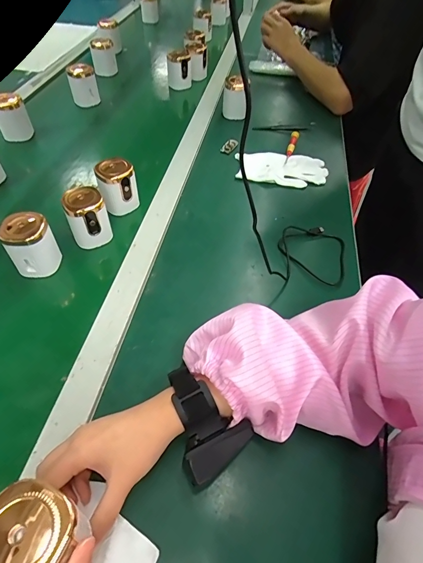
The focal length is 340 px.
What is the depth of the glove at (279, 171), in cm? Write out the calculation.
Edges: (243, 164), (328, 174)
Real span ≈ 16.2 cm
Apparent span = √((328 - 243)² + (174 - 164)²) = 86 px
Depth = focal length × real span / apparent span = 340 × 16.2 / 86 = 64.0 cm
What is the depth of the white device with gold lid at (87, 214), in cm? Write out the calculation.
Edges: (77, 187), (97, 248)
Real span ≈ 9.3 cm
Apparent span = √((97 - 77)² + (248 - 187)²) = 64 px
Depth = focal length × real span / apparent span = 340 × 9.3 / 64 = 49.4 cm
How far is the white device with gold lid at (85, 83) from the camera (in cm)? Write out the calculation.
Edges: (78, 62), (89, 107)
Real span ≈ 10.6 cm
Apparent span = √((89 - 78)² + (107 - 62)²) = 46 px
Depth = focal length × real span / apparent span = 340 × 10.6 / 46 = 78.3 cm
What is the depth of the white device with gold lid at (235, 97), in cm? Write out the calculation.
Edges: (234, 75), (234, 120)
Real span ≈ 9.9 cm
Apparent span = 120 - 75 = 45 px
Depth = focal length × real span / apparent span = 340 × 9.9 / 45 = 74.8 cm
